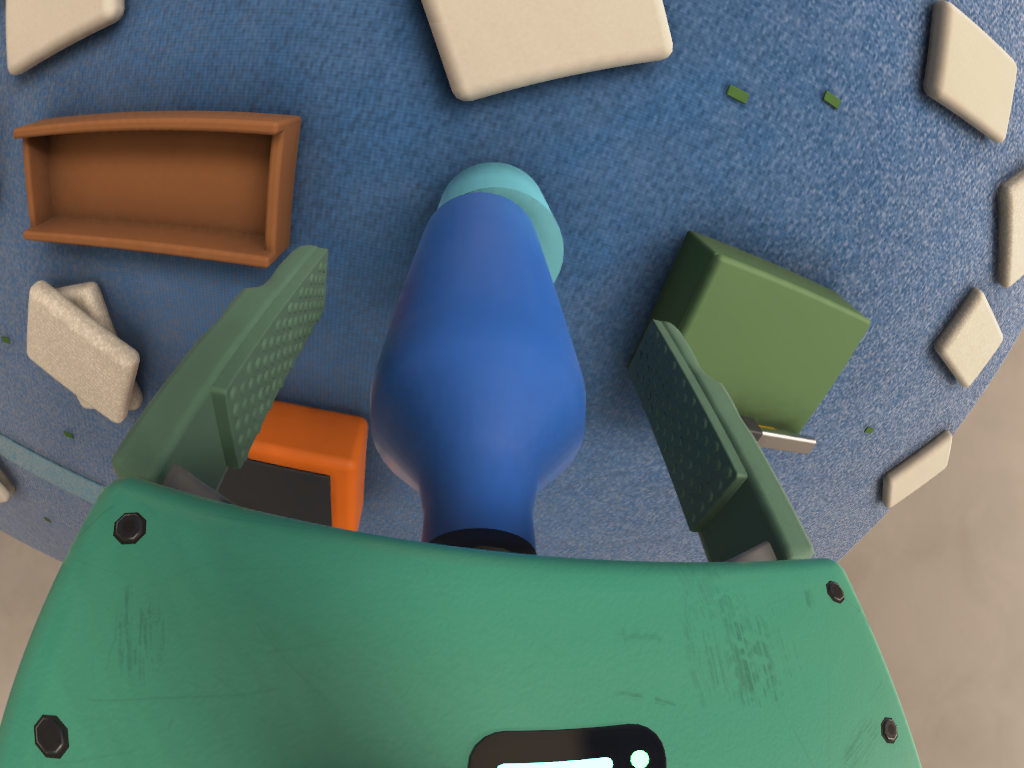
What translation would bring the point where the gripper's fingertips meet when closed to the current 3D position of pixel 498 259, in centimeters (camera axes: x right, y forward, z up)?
(0.3, -1.4, 1.3)

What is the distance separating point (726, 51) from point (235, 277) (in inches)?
14.42

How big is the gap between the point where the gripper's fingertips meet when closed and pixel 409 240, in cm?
17.0

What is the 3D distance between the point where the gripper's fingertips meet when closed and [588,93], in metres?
0.18

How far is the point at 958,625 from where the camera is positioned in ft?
3.36

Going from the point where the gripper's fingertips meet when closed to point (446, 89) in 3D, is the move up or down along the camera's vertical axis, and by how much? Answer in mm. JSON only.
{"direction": "up", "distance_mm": 148}

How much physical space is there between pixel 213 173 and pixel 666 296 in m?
0.32

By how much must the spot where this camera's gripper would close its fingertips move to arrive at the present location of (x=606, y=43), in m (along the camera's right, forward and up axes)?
(0.058, 0.055, 0.161)

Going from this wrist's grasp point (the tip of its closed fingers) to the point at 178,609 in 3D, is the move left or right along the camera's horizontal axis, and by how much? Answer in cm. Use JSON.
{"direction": "left", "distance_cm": 2.4}

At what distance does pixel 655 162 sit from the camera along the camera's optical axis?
10.32 inches

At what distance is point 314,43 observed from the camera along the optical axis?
20.3cm

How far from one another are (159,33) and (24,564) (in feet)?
9.59

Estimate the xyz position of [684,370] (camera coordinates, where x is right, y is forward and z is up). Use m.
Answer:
(0.049, 0.125, 0.004)

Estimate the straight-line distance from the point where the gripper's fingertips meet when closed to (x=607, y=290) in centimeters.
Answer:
19.2

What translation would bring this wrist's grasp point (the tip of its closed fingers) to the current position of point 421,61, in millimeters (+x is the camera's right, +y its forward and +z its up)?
(-45, 74, 163)

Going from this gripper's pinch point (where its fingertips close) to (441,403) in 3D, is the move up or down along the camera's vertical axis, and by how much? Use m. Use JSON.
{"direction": "down", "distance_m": 0.027}

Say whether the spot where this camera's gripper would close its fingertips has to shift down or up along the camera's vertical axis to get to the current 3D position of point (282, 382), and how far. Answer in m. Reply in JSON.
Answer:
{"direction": "down", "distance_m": 0.022}

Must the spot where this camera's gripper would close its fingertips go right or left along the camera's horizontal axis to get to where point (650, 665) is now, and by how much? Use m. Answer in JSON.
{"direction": "right", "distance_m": 0.022}

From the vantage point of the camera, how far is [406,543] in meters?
0.05

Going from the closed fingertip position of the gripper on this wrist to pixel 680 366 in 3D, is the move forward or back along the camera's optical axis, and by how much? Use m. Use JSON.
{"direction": "back", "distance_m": 0.018}
